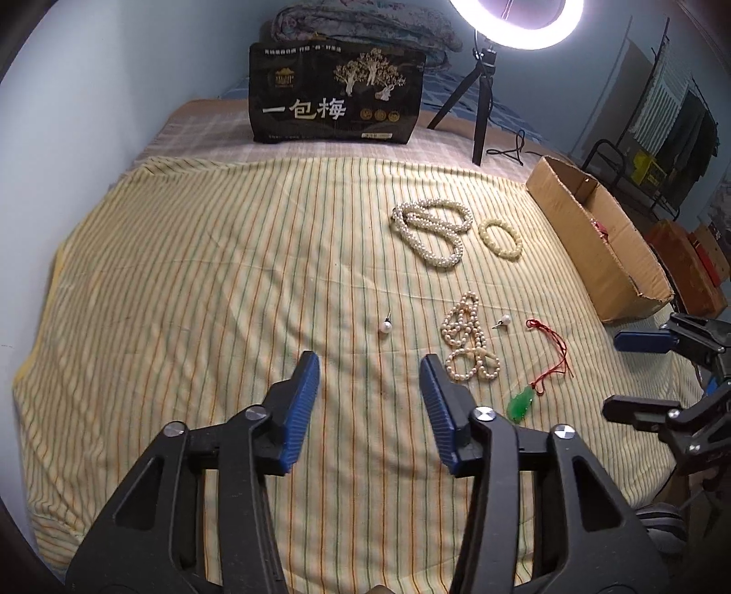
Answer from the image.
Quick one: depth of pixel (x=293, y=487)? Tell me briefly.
Close to 13 cm.
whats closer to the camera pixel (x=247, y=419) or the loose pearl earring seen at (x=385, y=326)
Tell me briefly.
pixel (x=247, y=419)
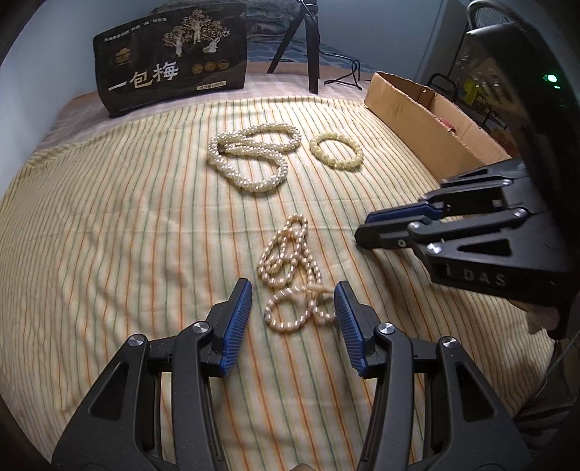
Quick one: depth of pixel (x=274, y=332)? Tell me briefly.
Close to 11 cm.
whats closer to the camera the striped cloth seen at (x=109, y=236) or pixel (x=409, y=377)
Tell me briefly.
pixel (x=409, y=377)
